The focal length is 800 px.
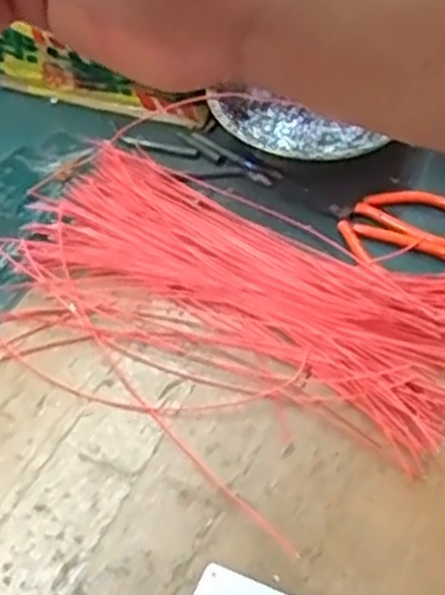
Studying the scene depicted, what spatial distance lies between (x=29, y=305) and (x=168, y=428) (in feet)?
0.348

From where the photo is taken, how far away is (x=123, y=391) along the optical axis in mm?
401

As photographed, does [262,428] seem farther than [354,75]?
Yes

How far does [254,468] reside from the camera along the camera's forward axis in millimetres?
375

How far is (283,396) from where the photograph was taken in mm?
398

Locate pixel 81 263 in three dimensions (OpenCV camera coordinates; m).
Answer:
(-0.077, -0.019, 0.446)

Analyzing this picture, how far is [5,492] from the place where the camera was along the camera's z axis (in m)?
0.365

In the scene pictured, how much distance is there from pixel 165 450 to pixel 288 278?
0.391ft

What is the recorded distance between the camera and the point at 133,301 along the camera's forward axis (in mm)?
433

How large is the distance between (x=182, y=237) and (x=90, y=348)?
0.283 feet

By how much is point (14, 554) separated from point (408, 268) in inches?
10.31

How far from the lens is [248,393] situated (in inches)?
15.81

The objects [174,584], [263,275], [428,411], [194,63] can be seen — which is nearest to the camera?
[194,63]

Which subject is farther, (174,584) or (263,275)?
(263,275)

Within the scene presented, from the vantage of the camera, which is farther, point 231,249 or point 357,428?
point 231,249

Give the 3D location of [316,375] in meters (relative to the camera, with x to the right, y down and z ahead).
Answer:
(0.047, 0.039, 0.402)

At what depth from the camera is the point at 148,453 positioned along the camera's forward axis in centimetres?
37.9

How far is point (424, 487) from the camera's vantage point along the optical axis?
1.204ft

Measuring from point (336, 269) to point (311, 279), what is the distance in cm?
1.6

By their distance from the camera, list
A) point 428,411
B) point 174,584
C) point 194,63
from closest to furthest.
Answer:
1. point 194,63
2. point 174,584
3. point 428,411

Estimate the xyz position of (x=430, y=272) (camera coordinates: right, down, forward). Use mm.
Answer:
(122, -15, 464)

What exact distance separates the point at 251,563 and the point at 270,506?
28mm

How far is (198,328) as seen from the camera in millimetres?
426
